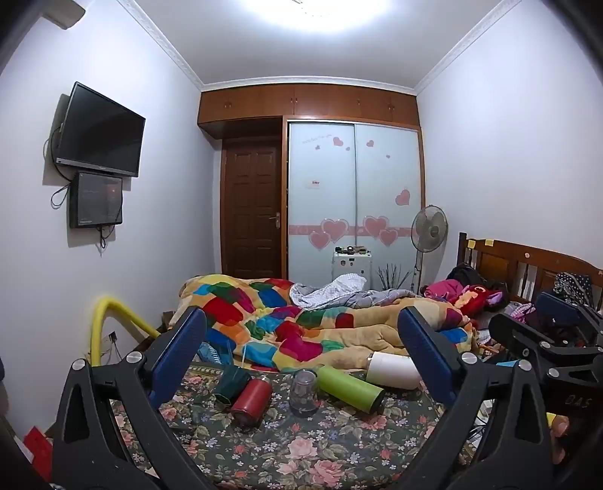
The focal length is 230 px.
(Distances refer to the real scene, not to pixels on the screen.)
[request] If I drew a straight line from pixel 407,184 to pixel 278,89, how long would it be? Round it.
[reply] 1.8 m
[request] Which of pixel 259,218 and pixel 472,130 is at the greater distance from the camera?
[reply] Pixel 259,218
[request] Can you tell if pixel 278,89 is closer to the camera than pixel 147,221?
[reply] No
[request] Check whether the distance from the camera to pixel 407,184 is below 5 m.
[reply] Yes
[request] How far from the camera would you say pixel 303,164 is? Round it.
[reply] 2.3 m
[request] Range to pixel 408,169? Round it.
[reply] 2.3 m
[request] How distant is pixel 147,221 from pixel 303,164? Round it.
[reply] 1.6 m
